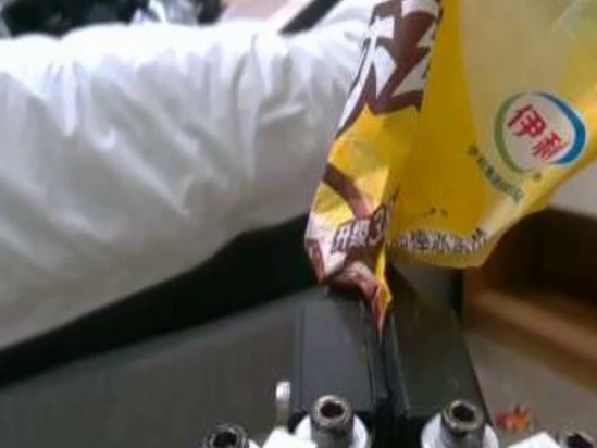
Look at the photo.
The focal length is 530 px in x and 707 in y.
distance from the spot at pixel column 341, row 52 to the spot at pixel column 568, row 301 (inches): 30.7
the spot at pixel column 568, row 301 z-depth (inches): 51.1
distance camera to the spot at pixel column 341, row 52 (inches): 38.0
the spot at pixel column 88, row 324 camera depth (inches): 31.5
more remote of the spot at pixel column 280, row 370 and the spot at pixel column 216, row 122: spot at pixel column 280, row 370
real distance the spot at pixel column 280, row 370 to the spot at pixel column 302, row 125 (inches): 13.1
